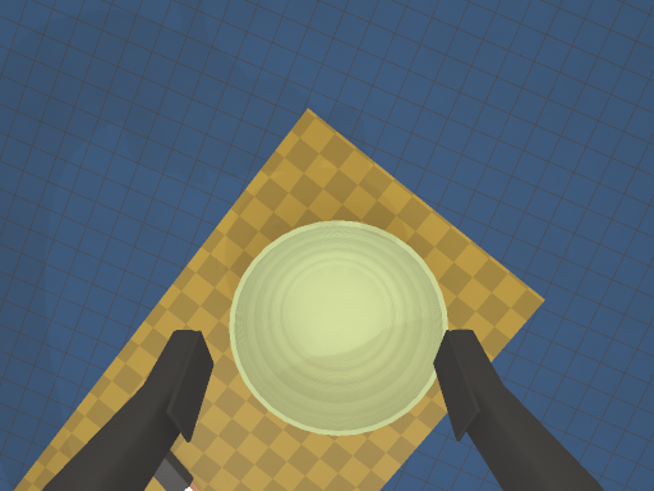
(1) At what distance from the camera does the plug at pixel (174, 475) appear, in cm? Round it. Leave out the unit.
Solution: 22
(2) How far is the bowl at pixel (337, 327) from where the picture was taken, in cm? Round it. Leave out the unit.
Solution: 21
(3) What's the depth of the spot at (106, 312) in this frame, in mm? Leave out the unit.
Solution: 220
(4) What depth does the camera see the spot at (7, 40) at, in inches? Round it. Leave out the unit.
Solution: 8
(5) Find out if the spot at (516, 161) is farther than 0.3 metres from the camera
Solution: nope
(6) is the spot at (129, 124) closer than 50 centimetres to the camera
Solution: yep
